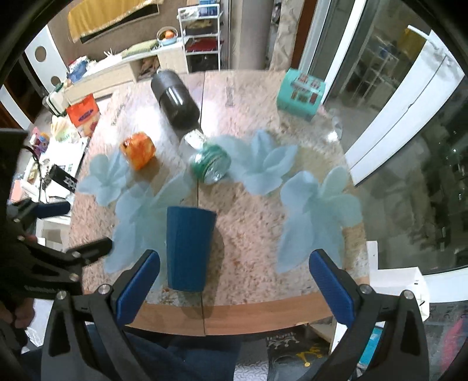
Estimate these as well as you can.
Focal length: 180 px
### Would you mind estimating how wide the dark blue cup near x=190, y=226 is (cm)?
6.1 centimeters

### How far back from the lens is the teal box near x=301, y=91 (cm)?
30.8 centimeters

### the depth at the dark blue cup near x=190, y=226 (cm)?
22.6 centimeters

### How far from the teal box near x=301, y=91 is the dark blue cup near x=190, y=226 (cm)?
33.4 centimeters

